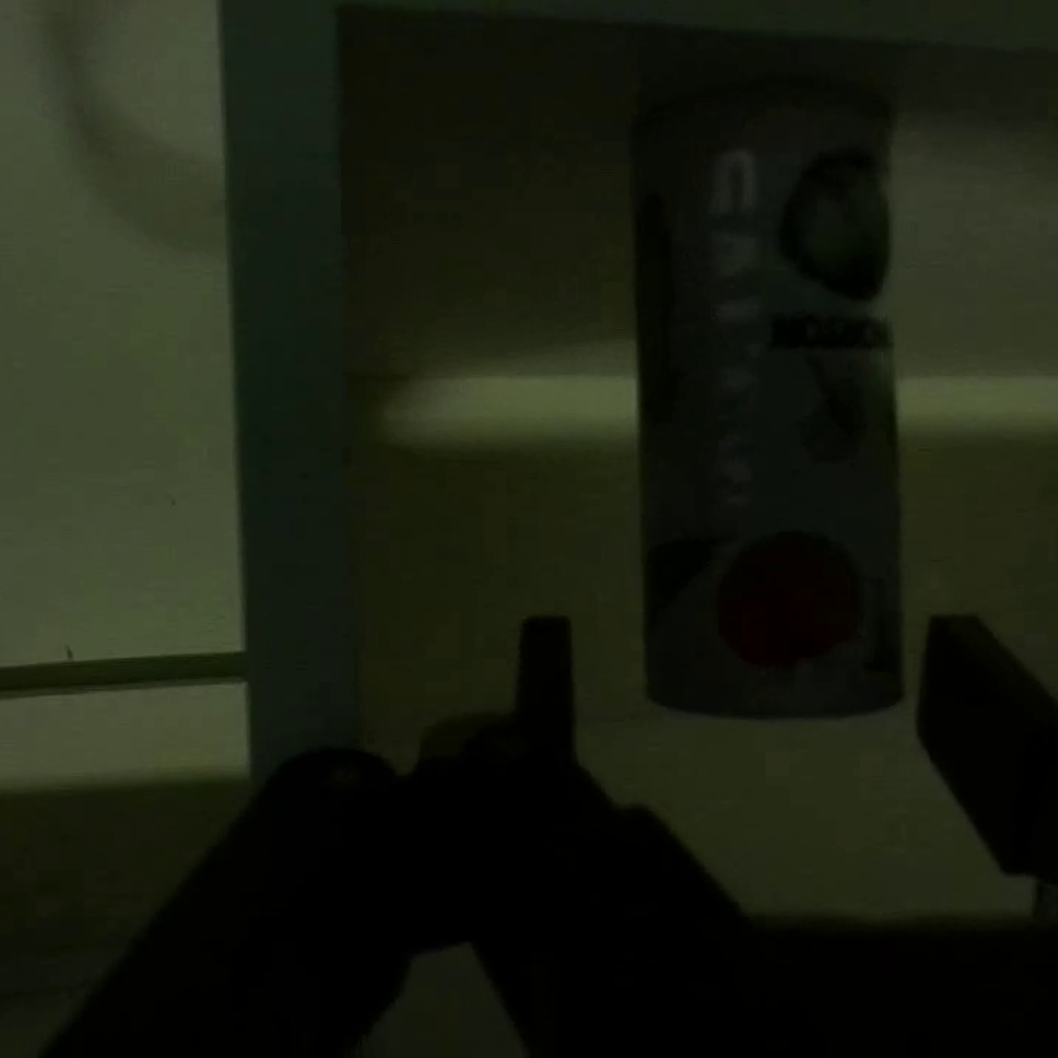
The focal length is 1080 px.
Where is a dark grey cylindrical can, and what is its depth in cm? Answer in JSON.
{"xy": [760, 159], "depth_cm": 15.2}
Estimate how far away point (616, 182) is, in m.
0.20
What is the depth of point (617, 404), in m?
0.52
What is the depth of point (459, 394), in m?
0.50
